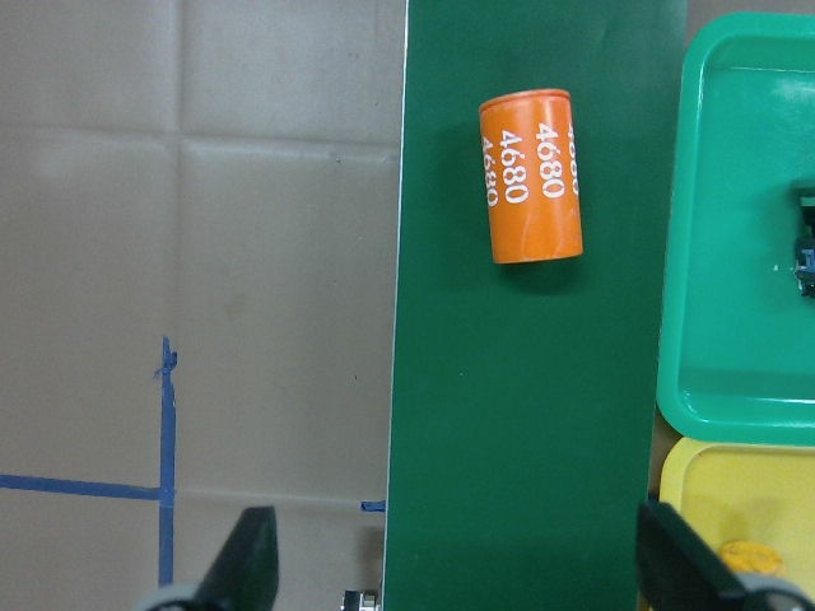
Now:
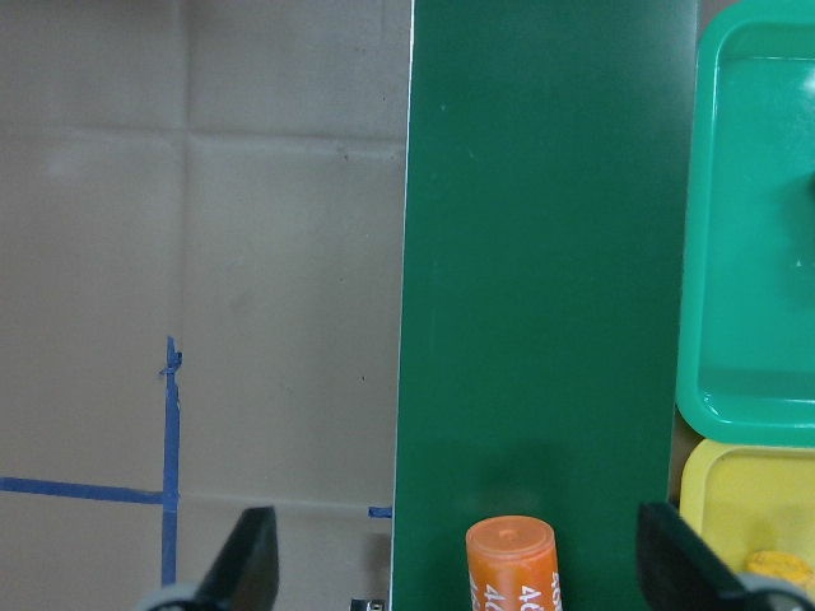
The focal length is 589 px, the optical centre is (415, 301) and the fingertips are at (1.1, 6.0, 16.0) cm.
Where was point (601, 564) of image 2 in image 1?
[586, 558]
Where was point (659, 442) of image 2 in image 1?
[640, 442]
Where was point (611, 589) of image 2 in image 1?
[595, 582]
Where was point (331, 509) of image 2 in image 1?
[325, 504]
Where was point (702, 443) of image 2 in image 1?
[681, 441]
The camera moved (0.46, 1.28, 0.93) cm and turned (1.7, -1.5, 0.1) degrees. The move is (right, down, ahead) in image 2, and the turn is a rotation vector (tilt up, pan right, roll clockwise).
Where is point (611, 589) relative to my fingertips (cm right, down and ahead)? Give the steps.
Same point in image 1: (595, 582)
Lens distortion: small, but there's too little parallax to triangulate reliably
Depth by eye ≈ 32.2 cm
Right of the camera = (x - centre x) * depth / focal length = (611 - 415) * 32.2 / 589 = 10.7 cm
Down from the camera = (y - centre y) * depth / focal length = (589 - 301) * 32.2 / 589 = 15.7 cm
From the fingertips = (right, down, depth) - fingertips = (10.7, 15.7, 32.2) - (1.1, 6.0, 16.0) = (9.6, 9.7, 16.2) cm
Between the fingers? no
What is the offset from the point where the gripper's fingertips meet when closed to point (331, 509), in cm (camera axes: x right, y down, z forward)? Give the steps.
Same point in image 1: (325, 504)
Lens distortion: small
Corrected for the turn = (325, 504) rotated by (-1.7, 1.5, -0.1) degrees = (340, 523)
Shift in y = 523 - 509 = 14 px
Pixels from centre = 523 - 301 = 222 px
Depth = (focal length * move down - pixels from centre * move ahead) / shift = (589 * 1.28 - 222 * 0.93) / 14 = (753.92 - 206.46) / 14 = 547.46 / 14 = 39.1 cm
Right of the camera = (x - centre x) * depth / focal length = (331 - 415) * 39.1 / 589 = -5.6 cm
Down from the camera = (y - centre y) * depth / focal length = (509 - 301) * 39.1 / 589 = 13.8 cm
From the fingertips = (right, down, depth) - fingertips = (-5.6, 13.8, 39.1) - (1.1, 6.0, 16.0) = (-6.7, 7.8, 23.1) cm
Between the fingers? no
